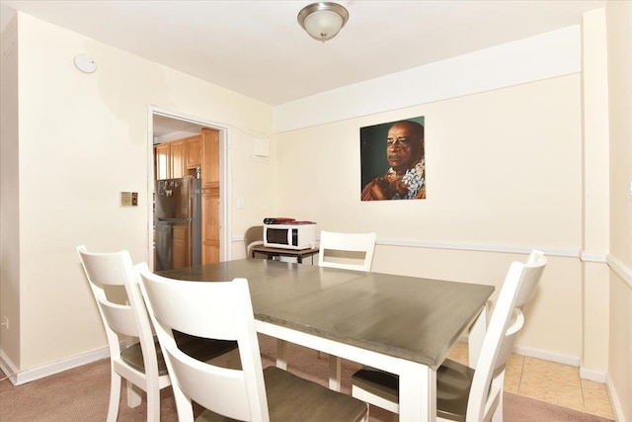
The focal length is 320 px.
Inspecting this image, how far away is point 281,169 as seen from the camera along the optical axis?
400 cm

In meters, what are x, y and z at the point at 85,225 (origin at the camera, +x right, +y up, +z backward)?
(-1.73, -0.11, -2.43)

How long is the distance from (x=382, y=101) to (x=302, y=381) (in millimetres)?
2718

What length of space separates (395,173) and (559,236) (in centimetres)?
138

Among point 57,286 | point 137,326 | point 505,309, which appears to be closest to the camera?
point 505,309

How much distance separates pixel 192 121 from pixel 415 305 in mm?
2787

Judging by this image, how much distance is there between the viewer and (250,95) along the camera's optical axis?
3664mm

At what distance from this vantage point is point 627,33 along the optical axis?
1.67 m

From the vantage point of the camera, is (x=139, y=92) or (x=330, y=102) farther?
(x=330, y=102)

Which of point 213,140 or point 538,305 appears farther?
point 213,140

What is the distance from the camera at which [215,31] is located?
2361mm

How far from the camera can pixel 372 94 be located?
3258mm

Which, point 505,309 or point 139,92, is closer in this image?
point 505,309

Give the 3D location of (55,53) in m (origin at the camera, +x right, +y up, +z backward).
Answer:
(-1.84, 1.11, -2.30)

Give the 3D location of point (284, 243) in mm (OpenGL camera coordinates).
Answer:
(-306, -321, -3195)

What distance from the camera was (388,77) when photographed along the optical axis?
3158 millimetres

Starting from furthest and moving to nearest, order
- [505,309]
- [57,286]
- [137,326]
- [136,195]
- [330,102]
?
[330,102]
[136,195]
[57,286]
[137,326]
[505,309]

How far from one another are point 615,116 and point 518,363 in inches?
70.5

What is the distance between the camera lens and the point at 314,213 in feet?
12.2

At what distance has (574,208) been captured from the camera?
2338 mm

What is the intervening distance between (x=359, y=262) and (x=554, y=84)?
2192 millimetres

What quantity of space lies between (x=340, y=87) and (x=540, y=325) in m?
2.81

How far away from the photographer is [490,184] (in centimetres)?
265
